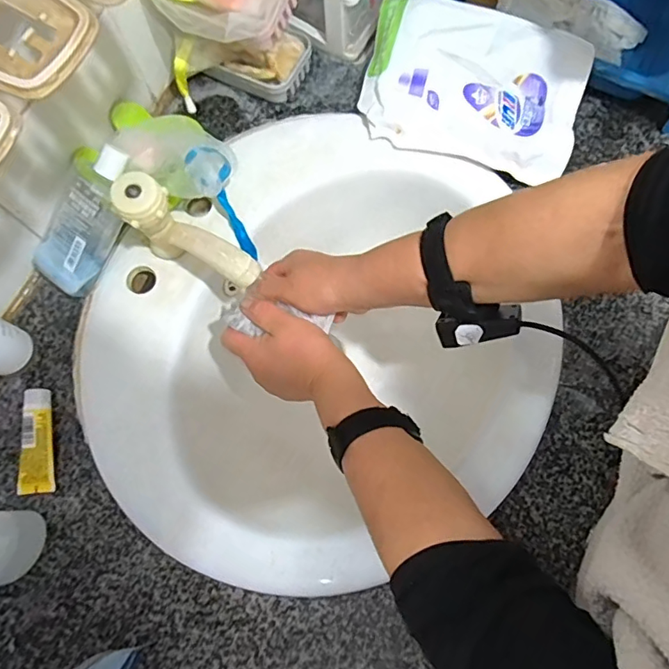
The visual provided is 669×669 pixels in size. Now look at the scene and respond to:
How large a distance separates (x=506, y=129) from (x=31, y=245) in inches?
19.34

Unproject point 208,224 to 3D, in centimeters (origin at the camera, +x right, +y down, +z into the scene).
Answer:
(-13.0, -11.3, 54.6)

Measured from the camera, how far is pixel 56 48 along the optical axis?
0.319m

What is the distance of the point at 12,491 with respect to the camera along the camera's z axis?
1.556 feet

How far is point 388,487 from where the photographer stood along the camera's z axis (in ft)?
1.080

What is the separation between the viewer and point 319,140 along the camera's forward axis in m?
0.573

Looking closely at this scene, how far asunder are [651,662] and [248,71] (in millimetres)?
612

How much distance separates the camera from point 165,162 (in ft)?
1.727

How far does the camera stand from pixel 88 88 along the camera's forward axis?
51.3 centimetres

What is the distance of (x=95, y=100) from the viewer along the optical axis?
525mm

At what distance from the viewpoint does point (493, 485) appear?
17.43 inches

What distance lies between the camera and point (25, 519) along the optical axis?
44.4 cm

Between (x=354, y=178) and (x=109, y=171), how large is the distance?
0.241m

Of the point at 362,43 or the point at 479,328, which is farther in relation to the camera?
the point at 362,43

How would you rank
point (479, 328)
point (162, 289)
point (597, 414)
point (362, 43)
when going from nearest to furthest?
point (479, 328) → point (597, 414) → point (162, 289) → point (362, 43)

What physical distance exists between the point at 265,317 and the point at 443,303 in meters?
0.156

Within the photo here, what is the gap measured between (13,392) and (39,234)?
6.14 inches

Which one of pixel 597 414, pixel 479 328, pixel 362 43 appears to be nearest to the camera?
pixel 479 328

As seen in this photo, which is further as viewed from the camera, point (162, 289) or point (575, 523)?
point (162, 289)

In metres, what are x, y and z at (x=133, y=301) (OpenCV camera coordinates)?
(-0.197, -0.031, 0.517)

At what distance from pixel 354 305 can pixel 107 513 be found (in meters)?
0.293

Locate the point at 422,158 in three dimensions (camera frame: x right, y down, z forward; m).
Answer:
(0.095, -0.187, 0.550)
